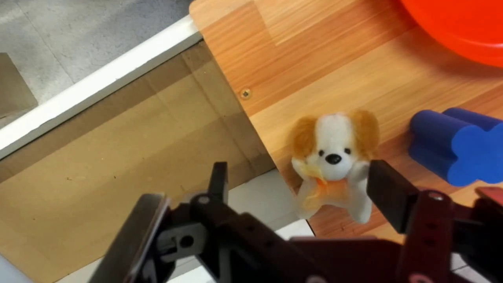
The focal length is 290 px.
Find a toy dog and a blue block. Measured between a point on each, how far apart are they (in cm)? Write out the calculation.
Toy dog: pixel (336, 138), depth ≈ 15.5 cm
Blue block: pixel (456, 146), depth ≈ 14.7 cm
Gap in the image plane ≈ 5.9 cm
Depth gap = 15.5 - 14.7 = 0.8 cm
Total distance = sqrt(gap in the image plane^2 + depth gap^2) = sqrt(5.9^2 + 0.8^2) = 6.0 cm
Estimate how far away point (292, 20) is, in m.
0.17
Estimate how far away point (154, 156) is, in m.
0.28
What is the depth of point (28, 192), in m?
0.29
